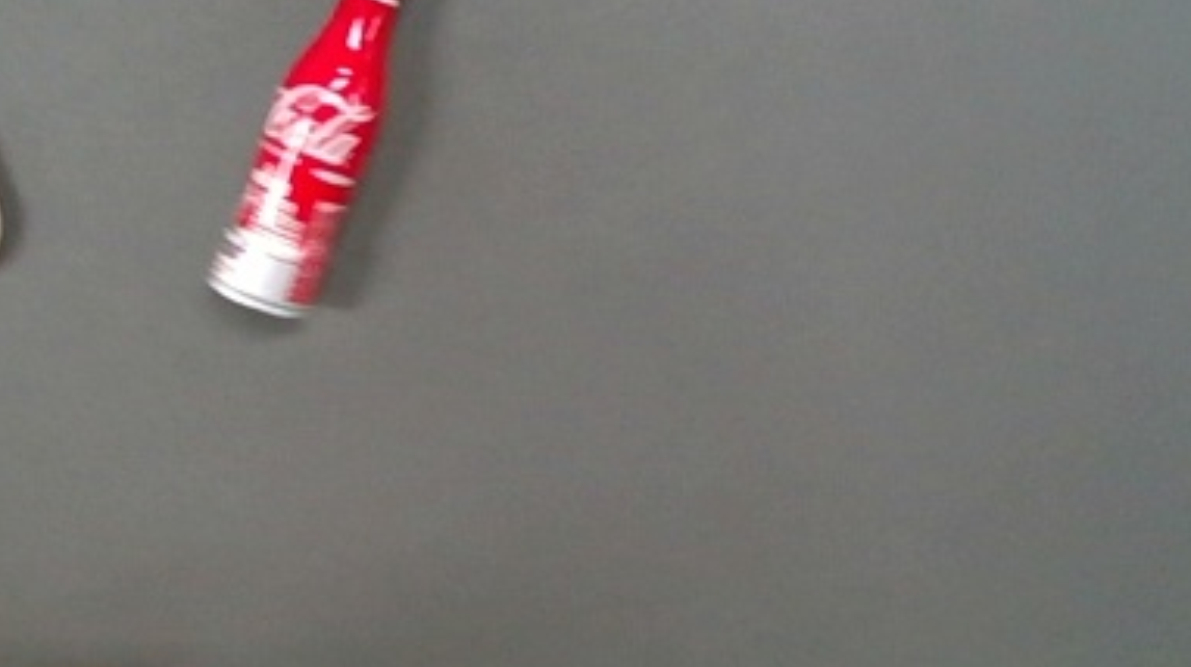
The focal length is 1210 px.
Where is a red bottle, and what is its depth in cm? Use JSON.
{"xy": [322, 116], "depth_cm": 57.9}
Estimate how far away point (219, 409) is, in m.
0.665
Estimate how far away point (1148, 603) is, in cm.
67.4
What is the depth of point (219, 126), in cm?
63.4
